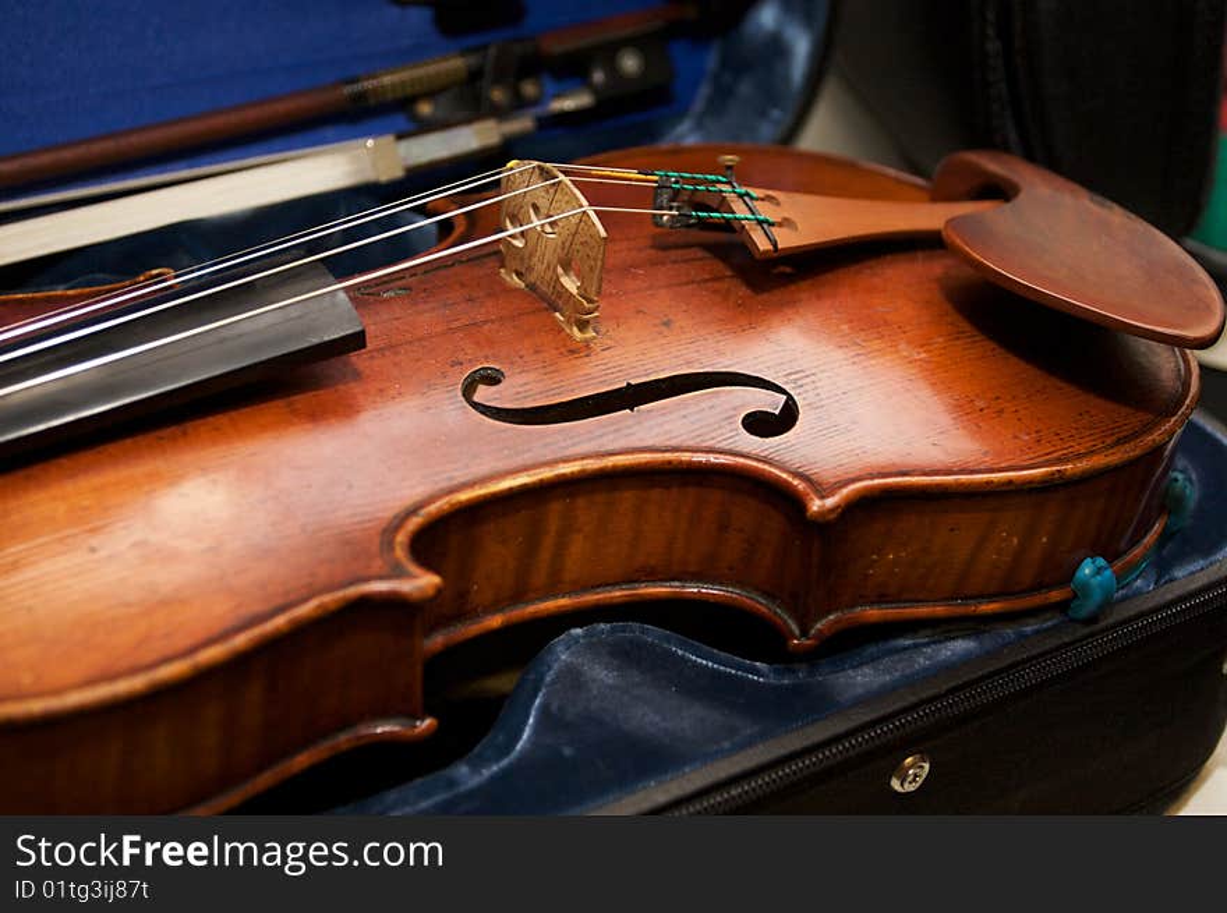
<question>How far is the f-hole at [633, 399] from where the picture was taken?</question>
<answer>35.3cm.</answer>
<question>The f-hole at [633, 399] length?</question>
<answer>6.3cm.</answer>
